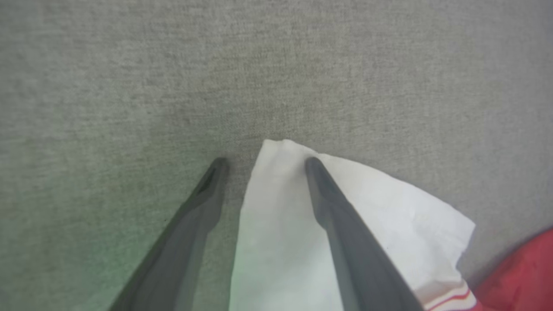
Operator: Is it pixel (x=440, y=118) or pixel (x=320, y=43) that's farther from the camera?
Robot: pixel (x=440, y=118)
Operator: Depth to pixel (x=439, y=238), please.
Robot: roughly 122 millimetres
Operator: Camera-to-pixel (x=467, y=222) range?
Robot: roughly 125 millimetres
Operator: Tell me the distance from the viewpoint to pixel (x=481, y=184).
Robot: roughly 127 millimetres
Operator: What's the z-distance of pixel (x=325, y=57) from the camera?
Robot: roughly 89 millimetres
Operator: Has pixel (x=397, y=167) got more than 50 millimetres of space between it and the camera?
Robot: yes
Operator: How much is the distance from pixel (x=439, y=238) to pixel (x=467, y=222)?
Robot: roughly 23 millimetres
